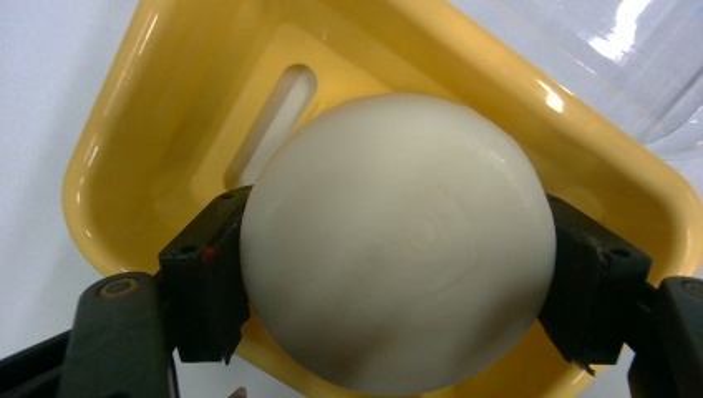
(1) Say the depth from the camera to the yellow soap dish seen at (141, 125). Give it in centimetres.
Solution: Maybe 9.1 cm.
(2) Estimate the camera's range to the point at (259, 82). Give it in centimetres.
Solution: It's roughly 10.9 cm from the lens.
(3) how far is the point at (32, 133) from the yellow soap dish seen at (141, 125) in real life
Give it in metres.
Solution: 0.060 m
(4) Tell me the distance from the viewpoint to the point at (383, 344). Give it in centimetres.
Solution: About 7.6 cm.
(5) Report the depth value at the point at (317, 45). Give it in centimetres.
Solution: Looks like 10.5 cm.
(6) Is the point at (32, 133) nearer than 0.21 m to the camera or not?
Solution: Yes
